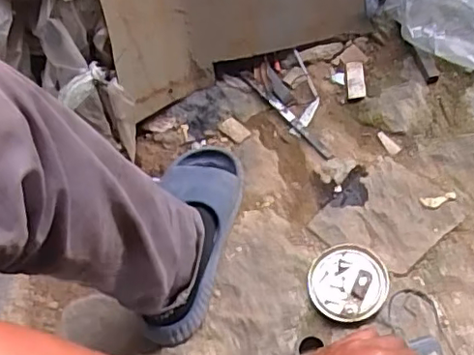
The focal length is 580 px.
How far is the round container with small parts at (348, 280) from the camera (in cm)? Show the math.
Opposite edges: (306, 284), (389, 284)
True span ≈ 11.3 cm
Span in the image = 389 - 306 = 83 px
Distance from the camera = focal length * true span / span in the image = 580 * 11.3 / 83 = 79.0 cm
